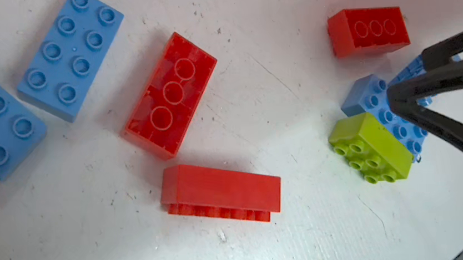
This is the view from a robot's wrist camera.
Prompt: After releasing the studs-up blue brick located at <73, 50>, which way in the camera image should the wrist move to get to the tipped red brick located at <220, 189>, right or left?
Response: Right

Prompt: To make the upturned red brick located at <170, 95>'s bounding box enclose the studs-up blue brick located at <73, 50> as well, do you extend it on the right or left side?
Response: Left

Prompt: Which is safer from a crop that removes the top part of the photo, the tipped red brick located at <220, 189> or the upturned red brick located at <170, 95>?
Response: The tipped red brick

